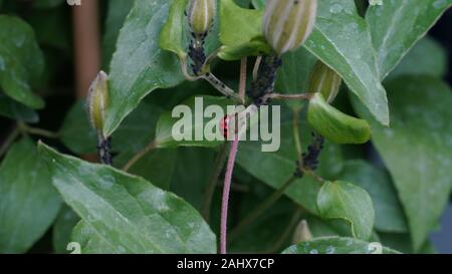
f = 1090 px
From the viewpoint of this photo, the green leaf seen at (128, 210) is 11.4 inches away.
